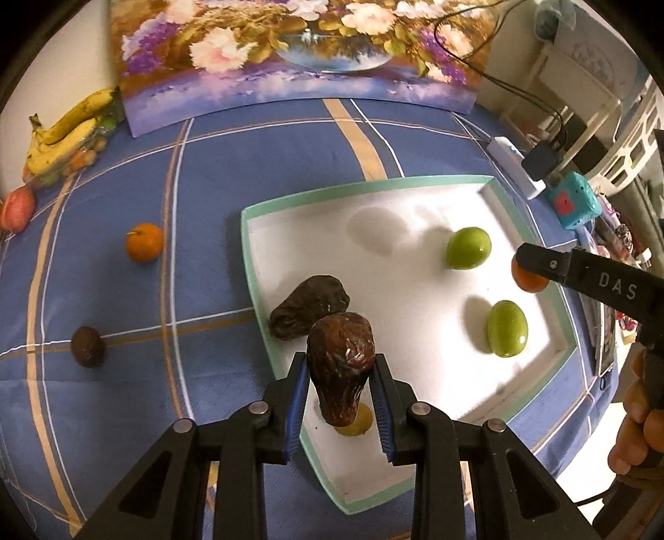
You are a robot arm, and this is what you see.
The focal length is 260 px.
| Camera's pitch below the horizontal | 65° |
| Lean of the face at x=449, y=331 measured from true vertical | 89° |
